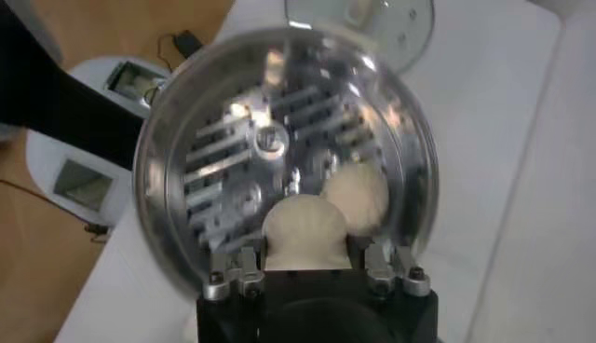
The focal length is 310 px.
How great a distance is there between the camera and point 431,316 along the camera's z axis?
140 mm

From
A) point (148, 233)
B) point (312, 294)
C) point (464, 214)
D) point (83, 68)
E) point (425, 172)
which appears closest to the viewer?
point (312, 294)

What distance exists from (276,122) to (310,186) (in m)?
0.09

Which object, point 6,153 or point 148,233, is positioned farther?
point 6,153

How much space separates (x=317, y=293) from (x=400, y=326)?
40mm

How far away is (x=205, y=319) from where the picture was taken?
0.442ft

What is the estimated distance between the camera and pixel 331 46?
0.33 m

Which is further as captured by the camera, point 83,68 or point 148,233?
point 83,68

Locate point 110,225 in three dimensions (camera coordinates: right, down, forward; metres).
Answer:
(-0.634, 0.165, 1.017)

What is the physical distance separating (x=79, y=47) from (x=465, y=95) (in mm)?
1562

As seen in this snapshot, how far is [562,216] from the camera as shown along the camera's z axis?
0.43m

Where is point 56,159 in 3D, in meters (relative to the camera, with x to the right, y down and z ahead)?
(-0.812, -0.051, 1.014)

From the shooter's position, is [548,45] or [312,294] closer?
[312,294]

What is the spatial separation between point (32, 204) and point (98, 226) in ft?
1.48

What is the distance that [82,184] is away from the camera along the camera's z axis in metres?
1.10

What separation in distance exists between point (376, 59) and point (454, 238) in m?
0.36

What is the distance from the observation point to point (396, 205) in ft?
1.14

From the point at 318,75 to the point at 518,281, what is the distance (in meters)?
0.42

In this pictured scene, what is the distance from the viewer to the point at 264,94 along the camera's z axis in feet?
1.25

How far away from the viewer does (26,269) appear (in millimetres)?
1226

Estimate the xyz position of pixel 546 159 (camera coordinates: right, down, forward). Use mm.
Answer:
(400, -25, 500)

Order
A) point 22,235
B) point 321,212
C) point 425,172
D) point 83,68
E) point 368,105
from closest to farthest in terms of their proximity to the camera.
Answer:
point 321,212
point 425,172
point 368,105
point 83,68
point 22,235

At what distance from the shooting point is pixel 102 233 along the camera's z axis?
1.07 metres
